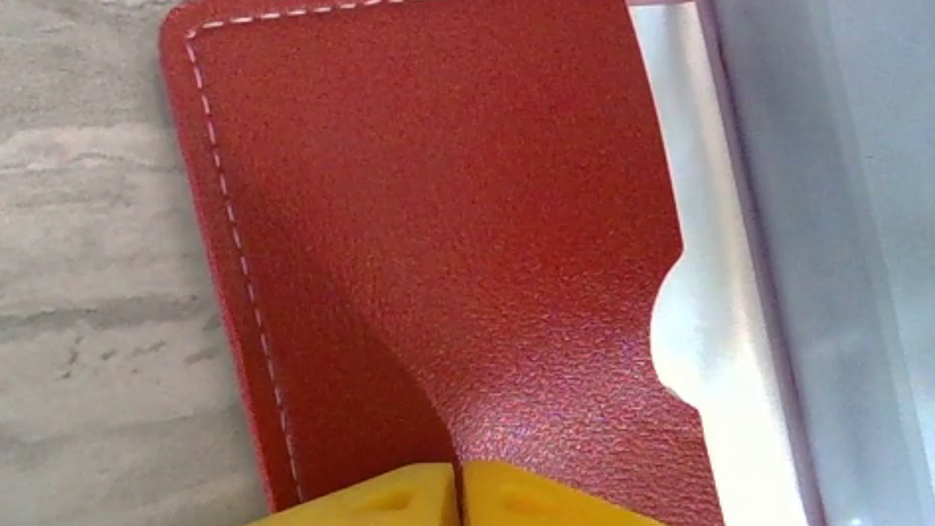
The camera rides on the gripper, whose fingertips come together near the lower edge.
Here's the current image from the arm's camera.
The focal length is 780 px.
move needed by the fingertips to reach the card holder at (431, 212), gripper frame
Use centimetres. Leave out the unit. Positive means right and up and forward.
(-0.3, 3.1, 1.7)

